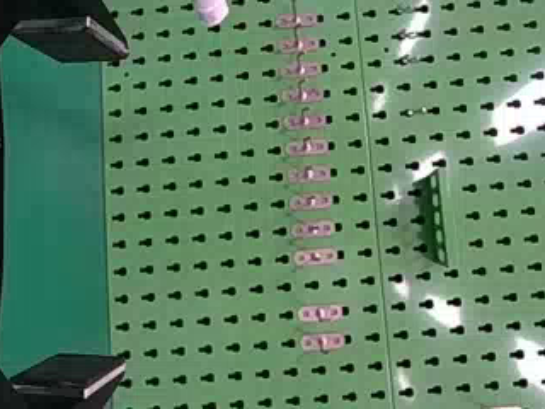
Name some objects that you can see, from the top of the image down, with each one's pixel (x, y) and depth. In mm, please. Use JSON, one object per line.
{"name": "pink plastic bracket", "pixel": [286, 21], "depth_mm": 699}
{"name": "pink plastic bracket", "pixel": [288, 46], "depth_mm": 697}
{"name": "pink plastic bracket", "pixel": [297, 70], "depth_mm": 690}
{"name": "pink plastic bracket", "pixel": [302, 96], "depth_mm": 688}
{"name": "pink plastic bracket", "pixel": [304, 121], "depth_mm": 684}
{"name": "pink plastic bracket", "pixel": [307, 147], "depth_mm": 678}
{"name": "pink plastic bracket", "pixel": [309, 174], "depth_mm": 673}
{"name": "pink plastic bracket", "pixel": [307, 200], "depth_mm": 667}
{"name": "pink plastic bracket", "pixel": [309, 229], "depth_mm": 663}
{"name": "pink plastic bracket", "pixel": [312, 258], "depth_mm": 661}
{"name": "pink plastic bracket", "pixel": [326, 312], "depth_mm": 648}
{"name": "pink plastic bracket", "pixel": [321, 343], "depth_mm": 648}

